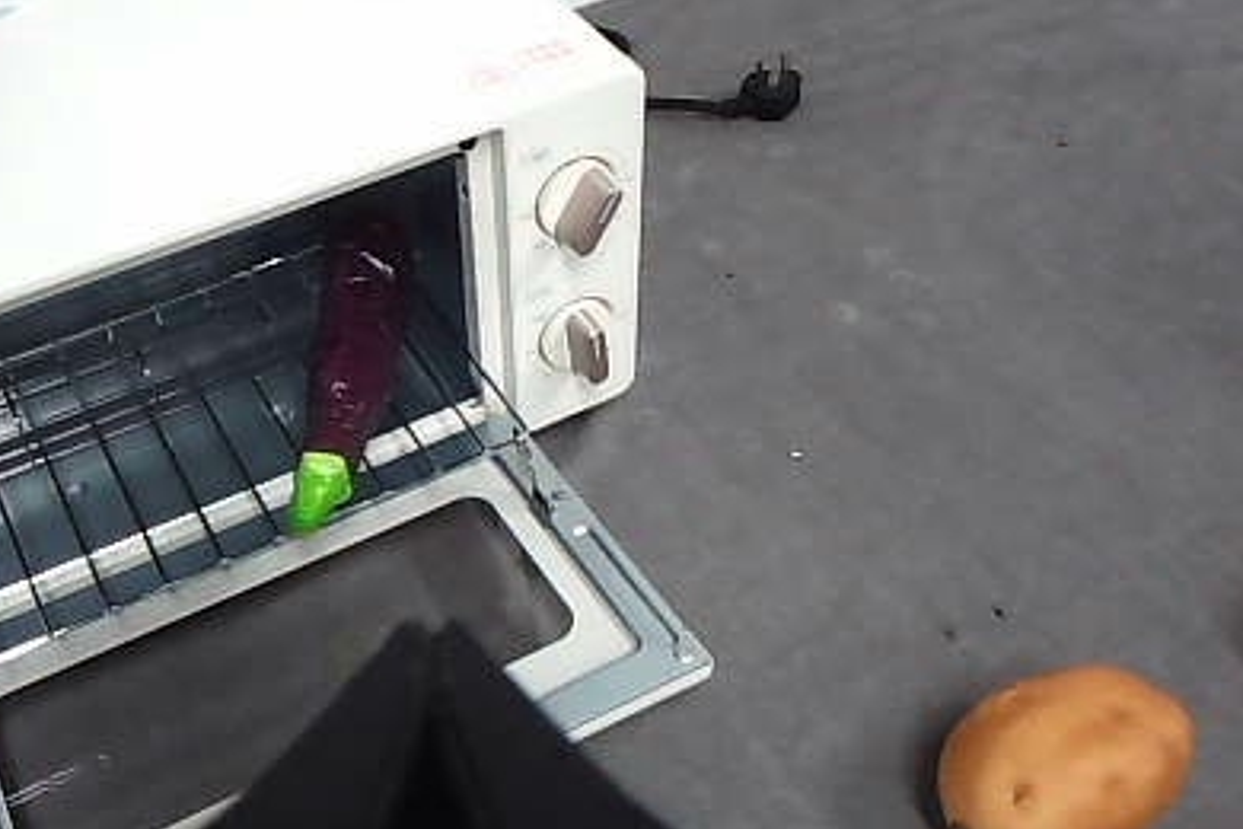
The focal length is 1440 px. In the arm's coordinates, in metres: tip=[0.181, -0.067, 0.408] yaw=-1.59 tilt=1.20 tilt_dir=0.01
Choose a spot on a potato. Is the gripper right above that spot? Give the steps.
Potato: pixel (1062, 770)
Spot straight below the gripper: below the image
Gap right in the image ≈ 0.188 m
Gap up in the image ≈ 0.209 m
Image right, in the arm's axes = (cos(yaw), sin(yaw)) = (cos(-1.59), sin(-1.59)) = (-0.019, -1.000)
Image up, in the arm's axes = (-sin(yaw), cos(yaw)) = (1.000, -0.019)
Move = gap right * image right + gap up * image up = 0.188 * (-0.019, -1.000) + 0.209 * (1.000, -0.019) = (0.205, -0.192) m
New position = tip + move = (0.181, -0.067) + (0.205, -0.192) = (0.386, -0.259) m
Length of the move = sqrt(0.205^2 + (-0.192)^2) = 0.281 m
Lined up (within 0.02 m)? 0.281 >= 0.02, so no
